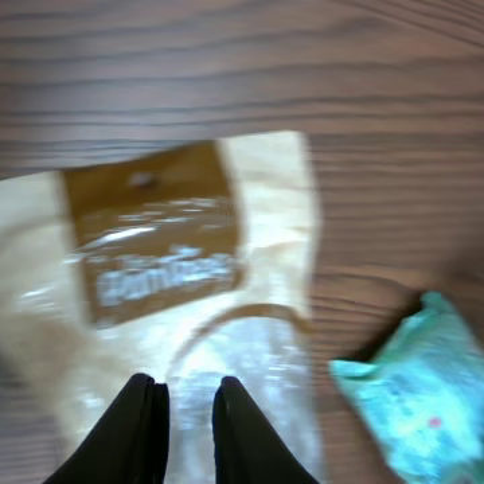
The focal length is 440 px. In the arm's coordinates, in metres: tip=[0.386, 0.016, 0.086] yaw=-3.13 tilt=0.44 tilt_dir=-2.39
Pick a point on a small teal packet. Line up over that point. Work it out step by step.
Small teal packet: pixel (429, 395)
Spot straight below the gripper: (115, 300)
Error right in the picture ≈ 0.161 m
Error up in the picture ≈ -0.064 m
Picture right, in the arm's axes = (cos(yaw), sin(yaw)) = (cos(-3.13), sin(-3.13)) = (-1.000, -0.012)
Picture up, in the arm's axes = (-sin(yaw), cos(yaw)) = (0.012, -1.000)
Move = error right · picture right + error up · picture up = 0.161 · (-1.000, -0.012) + (-0.064) · (0.012, -1.000) = (-0.162, 0.062) m
Target = tip + move = (0.386, 0.016) + (-0.162, 0.062) = (0.224, 0.078) m
Distance to move = √((-0.162)² + 0.062²) = 0.173 m
Lined up to begin with (within 0.02 m)? 0.173 ≥ 0.02, so no
